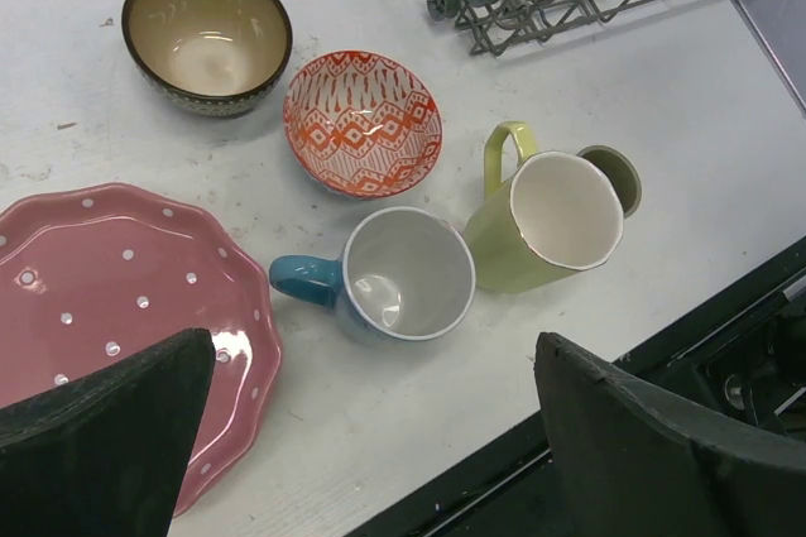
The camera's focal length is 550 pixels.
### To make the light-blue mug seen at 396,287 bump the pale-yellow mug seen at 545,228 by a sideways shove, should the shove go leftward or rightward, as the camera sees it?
rightward

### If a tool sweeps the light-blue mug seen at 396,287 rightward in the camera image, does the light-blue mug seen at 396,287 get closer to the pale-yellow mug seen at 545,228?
yes

